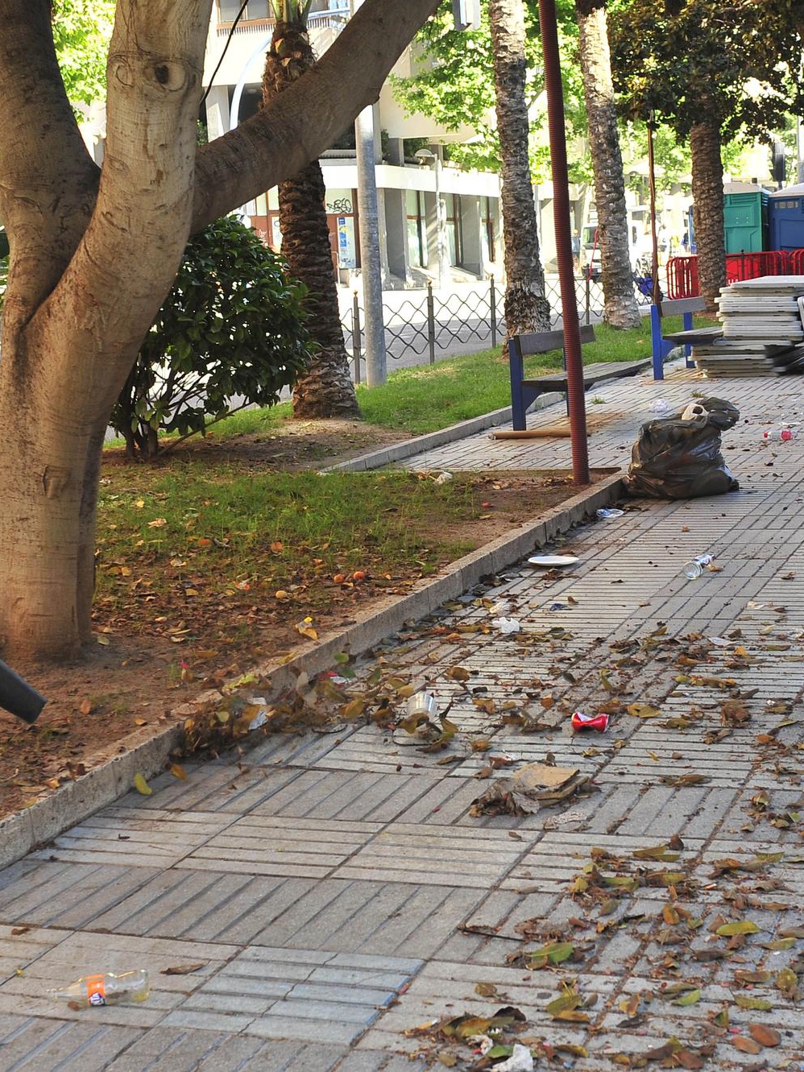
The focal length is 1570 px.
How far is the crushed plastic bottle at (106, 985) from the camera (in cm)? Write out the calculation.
Edges: (53, 994), (148, 984)
Actual size ≈ 23.9 cm
Size in pixels = sqrt((148 - 53)^2 + (994 - 984)^2) = 96 px
Distance = focal length * actual size / size in pixels = 1570 * 23.9 / 96 = 390.9 cm
